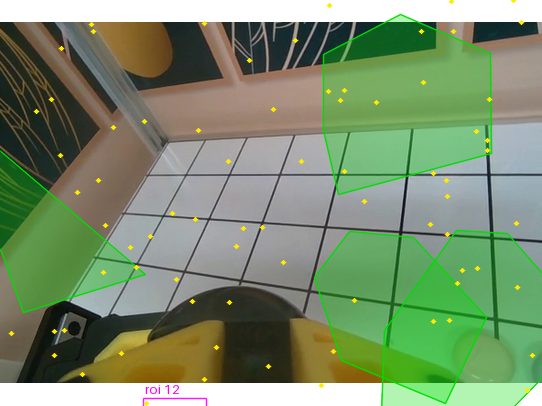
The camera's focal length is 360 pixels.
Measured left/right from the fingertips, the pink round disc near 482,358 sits 8.5 in to the right.
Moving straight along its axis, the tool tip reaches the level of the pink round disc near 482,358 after 6.6 in.
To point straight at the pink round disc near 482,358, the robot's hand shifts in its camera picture down.
